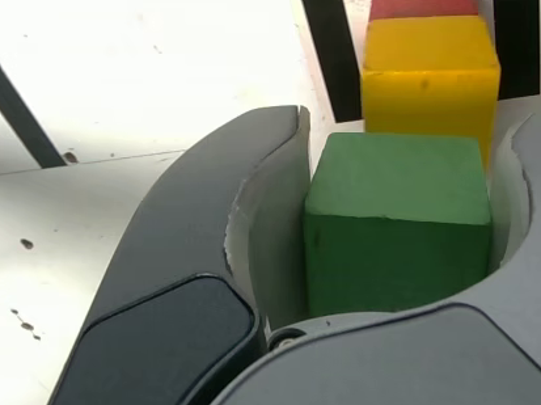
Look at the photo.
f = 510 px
<question>Of the two, the spot at pixel [87, 248] and the spot at pixel [30, 320], which one is farther back?
A: the spot at pixel [30, 320]
B: the spot at pixel [87, 248]</question>
<answer>A</answer>
<question>I want to know how far the spot at pixel [60, 327] is from the camera.
A: 180 cm
B: 358 cm
C: 46 cm
D: 91 cm</question>
<answer>C</answer>
<question>The spot at pixel [164, 11] vs the spot at pixel [515, 282]: how much deeper into the scene is the first?
A: 17 cm
B: 37 cm</question>
<answer>A</answer>
<question>depth from camera for the spot at pixel [201, 62]
A: 25 cm
B: 5 cm
C: 12 cm</question>
<answer>A</answer>
